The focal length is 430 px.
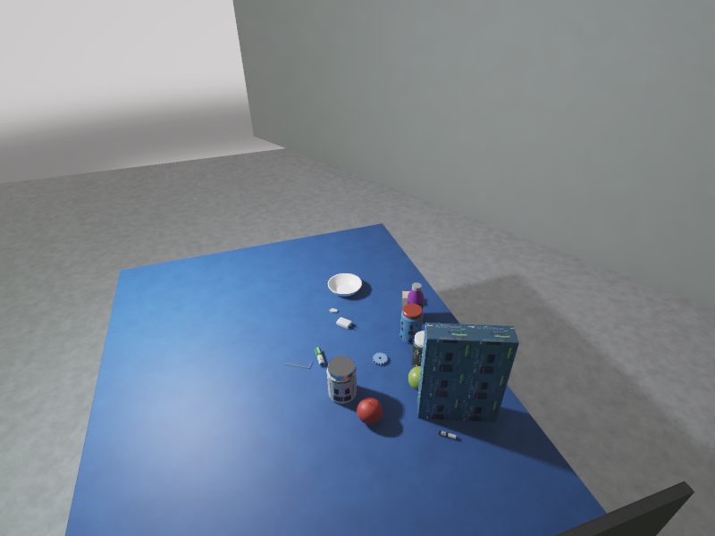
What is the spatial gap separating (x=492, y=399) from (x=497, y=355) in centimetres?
15.9

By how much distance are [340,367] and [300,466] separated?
258 millimetres

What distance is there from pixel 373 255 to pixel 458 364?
0.837 m

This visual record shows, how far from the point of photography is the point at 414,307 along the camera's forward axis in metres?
1.330

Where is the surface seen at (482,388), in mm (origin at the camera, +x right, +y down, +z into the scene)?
(309, 298, 1056)

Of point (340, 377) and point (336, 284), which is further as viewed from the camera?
point (336, 284)

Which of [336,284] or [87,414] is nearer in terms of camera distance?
[336,284]

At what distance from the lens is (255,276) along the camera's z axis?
1675 mm

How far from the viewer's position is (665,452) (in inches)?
80.05

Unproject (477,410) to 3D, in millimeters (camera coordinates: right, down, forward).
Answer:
(312, 370, 1107)

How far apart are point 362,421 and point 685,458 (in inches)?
72.58

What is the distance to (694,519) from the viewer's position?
5.869 ft

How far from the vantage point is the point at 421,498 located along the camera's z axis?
0.972 metres

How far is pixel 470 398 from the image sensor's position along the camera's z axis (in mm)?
1082

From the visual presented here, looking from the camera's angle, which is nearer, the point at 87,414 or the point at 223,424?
the point at 223,424

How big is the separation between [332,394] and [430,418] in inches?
10.72

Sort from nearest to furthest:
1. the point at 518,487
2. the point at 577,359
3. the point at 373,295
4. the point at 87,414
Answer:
the point at 518,487, the point at 373,295, the point at 87,414, the point at 577,359

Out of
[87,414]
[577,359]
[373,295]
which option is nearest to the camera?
[373,295]

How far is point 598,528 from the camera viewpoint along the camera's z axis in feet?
2.275

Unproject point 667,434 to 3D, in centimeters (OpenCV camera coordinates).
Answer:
(153.2, 82.4, 211.0)

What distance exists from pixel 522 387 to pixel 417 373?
142.9cm

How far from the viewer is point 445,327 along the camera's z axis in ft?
3.288

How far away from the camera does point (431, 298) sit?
5.085 feet
